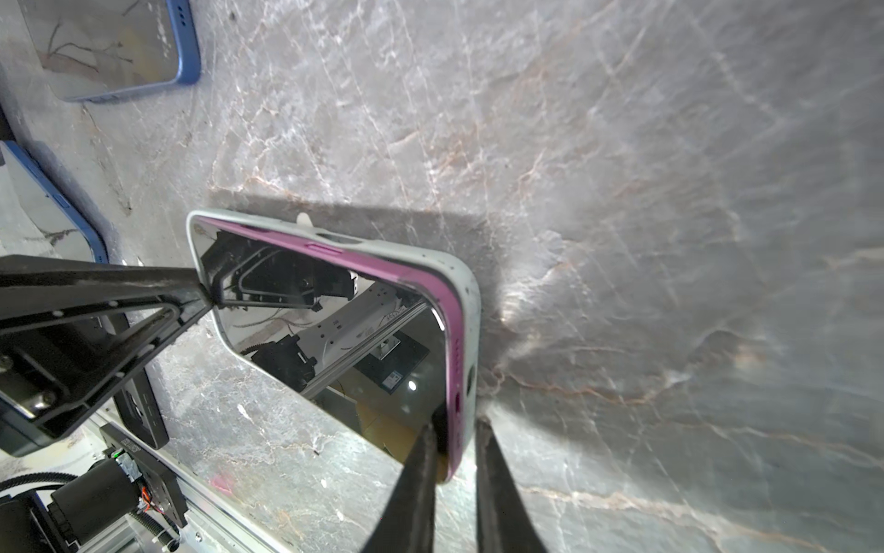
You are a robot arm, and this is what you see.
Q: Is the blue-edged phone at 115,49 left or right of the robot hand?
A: left
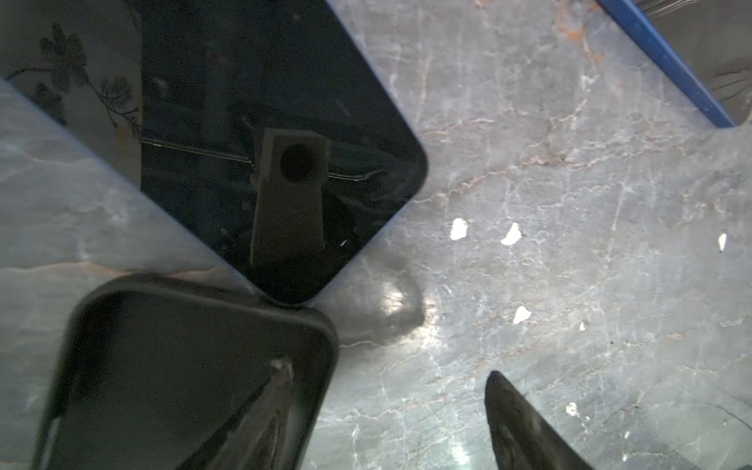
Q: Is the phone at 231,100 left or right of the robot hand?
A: left
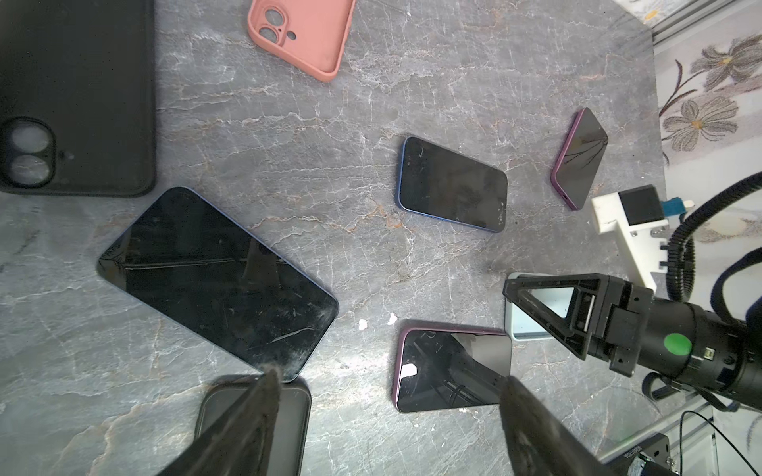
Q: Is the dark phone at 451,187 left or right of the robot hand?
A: right
